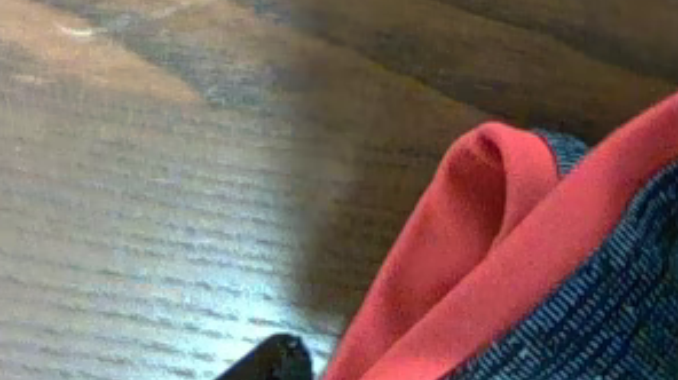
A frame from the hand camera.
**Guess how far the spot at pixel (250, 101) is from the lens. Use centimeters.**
14.7 centimeters

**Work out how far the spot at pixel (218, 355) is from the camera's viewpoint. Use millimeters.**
155 millimeters

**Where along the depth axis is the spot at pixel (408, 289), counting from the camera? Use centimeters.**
13.2 centimeters

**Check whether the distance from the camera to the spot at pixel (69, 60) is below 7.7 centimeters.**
no

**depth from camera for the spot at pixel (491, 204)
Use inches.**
5.0 inches

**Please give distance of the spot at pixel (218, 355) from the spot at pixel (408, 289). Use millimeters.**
44 millimeters

